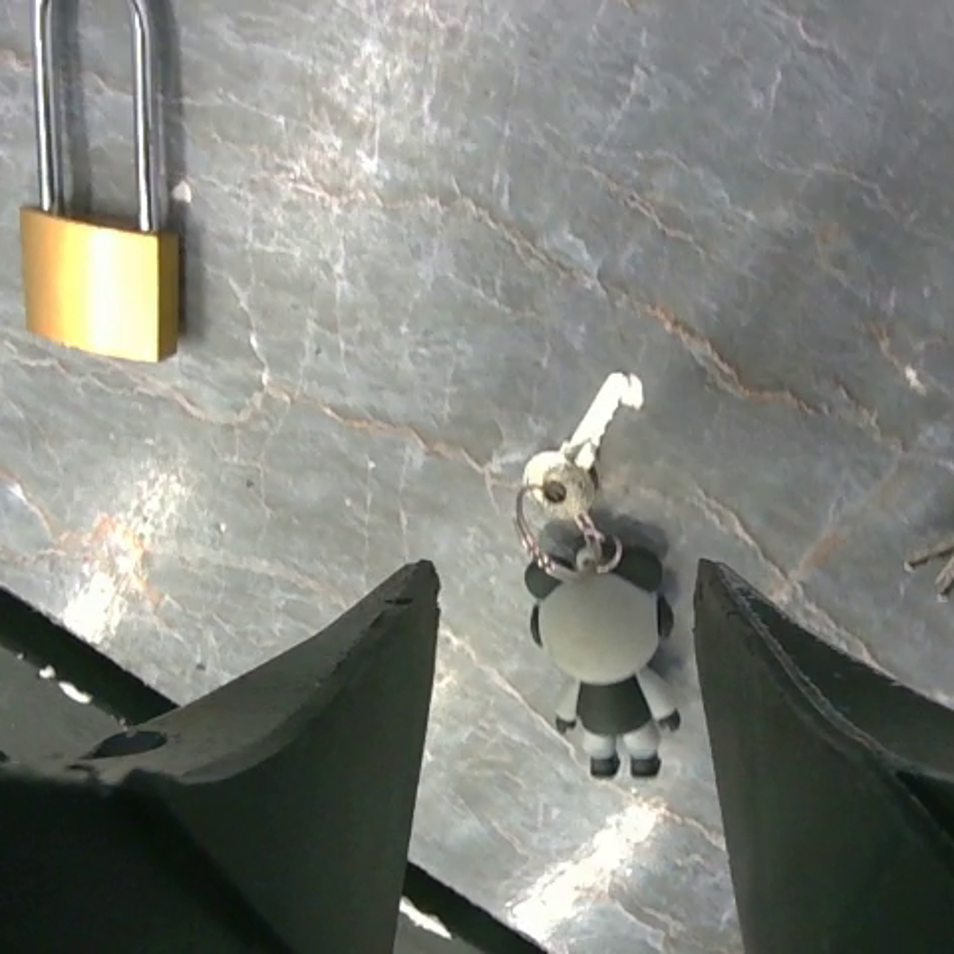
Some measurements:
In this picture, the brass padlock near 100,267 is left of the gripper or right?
Left.

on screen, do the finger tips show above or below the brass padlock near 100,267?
Below.

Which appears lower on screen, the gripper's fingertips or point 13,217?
The gripper's fingertips.

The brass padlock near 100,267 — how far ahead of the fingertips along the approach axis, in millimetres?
~57 millimetres.

